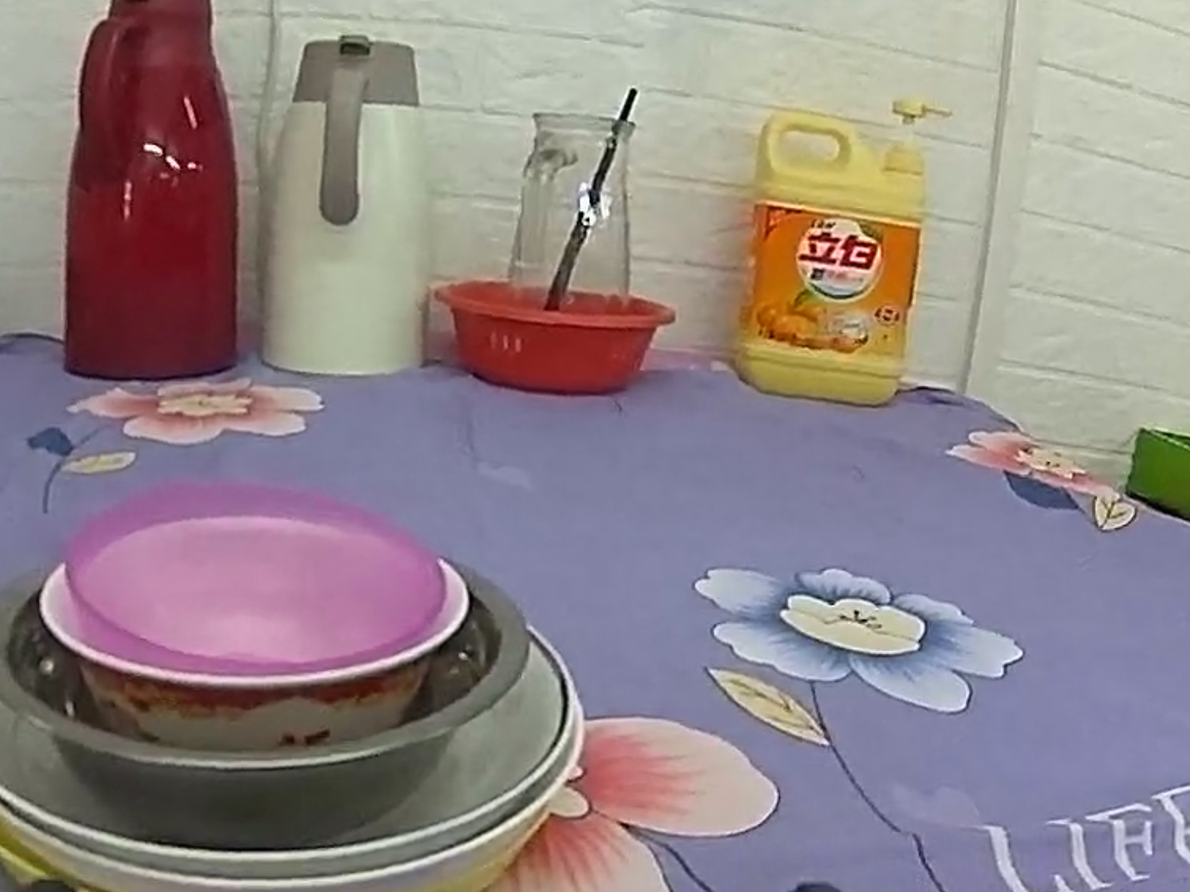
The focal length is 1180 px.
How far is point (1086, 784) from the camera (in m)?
0.37
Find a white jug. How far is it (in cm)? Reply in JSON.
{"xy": [352, 215], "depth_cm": 79.8}
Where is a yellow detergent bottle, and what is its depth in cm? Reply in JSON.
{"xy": [842, 199], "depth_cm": 87.6}
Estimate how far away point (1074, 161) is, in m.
0.97
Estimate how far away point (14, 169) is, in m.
0.93
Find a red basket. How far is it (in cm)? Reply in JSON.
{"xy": [579, 349], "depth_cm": 84.0}
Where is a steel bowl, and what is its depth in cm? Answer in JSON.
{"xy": [300, 798], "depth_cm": 25.8}
